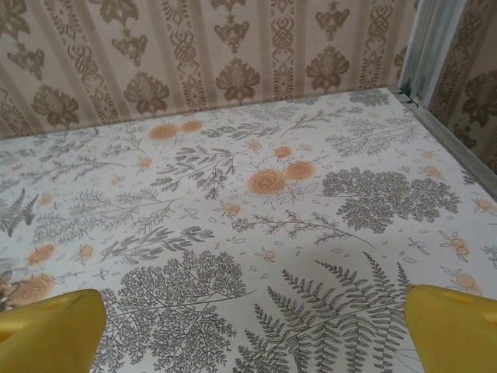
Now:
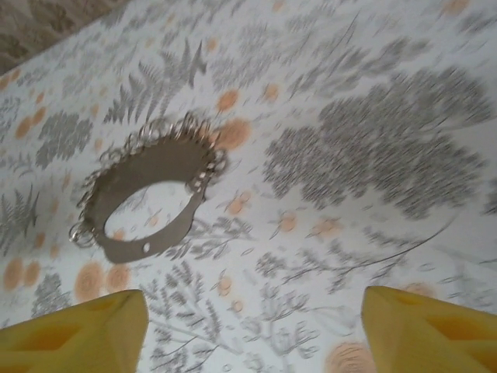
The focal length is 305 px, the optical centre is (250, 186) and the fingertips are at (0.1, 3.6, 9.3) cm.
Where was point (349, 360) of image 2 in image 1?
out of view
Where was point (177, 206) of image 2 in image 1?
out of view
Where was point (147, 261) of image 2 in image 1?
out of view
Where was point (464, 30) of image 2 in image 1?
[236, 227]
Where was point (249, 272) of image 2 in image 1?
out of view
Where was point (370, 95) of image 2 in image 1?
[167, 265]
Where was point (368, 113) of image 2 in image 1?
[162, 281]
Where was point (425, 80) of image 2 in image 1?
[206, 260]
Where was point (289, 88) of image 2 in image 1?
[103, 251]
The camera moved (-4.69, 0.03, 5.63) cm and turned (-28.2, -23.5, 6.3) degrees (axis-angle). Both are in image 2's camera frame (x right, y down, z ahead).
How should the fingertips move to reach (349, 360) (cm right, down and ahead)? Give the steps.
Match in image 1: out of view, so can't triangulate
Depth by eye ≈ 17.9 cm
Right of the camera ≈ 5.9 cm
Down from the camera ≈ 10.4 cm
Offset = (right, down, depth) - fingertips = (5.9, 10.4, 17.9) - (0.1, 3.6, 9.3) = (5.8, 6.8, 8.6) cm
Would the fingertips close on that exact spot? no
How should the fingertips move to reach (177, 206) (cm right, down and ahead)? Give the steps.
Match in image 1: out of view, so can't triangulate
Depth by eye ≈ 27.8 cm
Right of the camera = (x - centre x) · depth / focal length = (177 - 250) · 27.8 / 305 = -6.7 cm
Down from the camera = (y - centre y) · depth / focal length = (206 - 186) · 27.8 / 305 = 1.8 cm
Offset = (right, down, depth) - fingertips = (-6.7, 1.8, 27.8) - (0.1, 3.6, 9.3) = (-6.8, -1.8, 18.5) cm
Would the fingertips close on that exact spot? no
